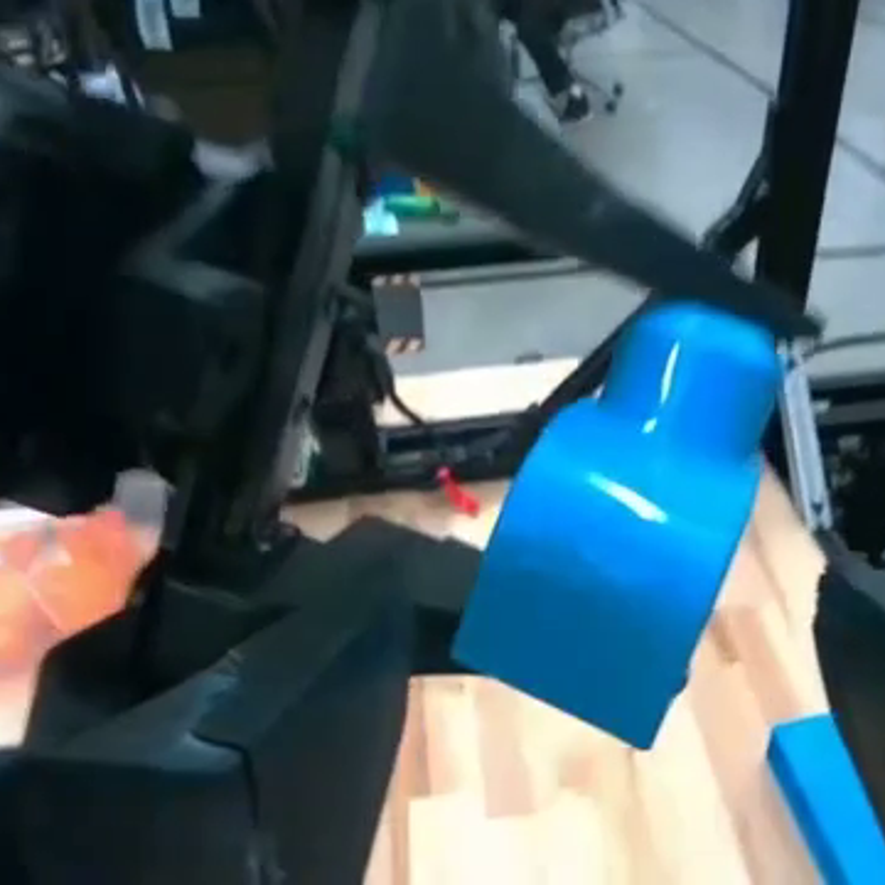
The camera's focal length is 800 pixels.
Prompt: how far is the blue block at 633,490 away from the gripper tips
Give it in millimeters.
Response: 14 millimeters

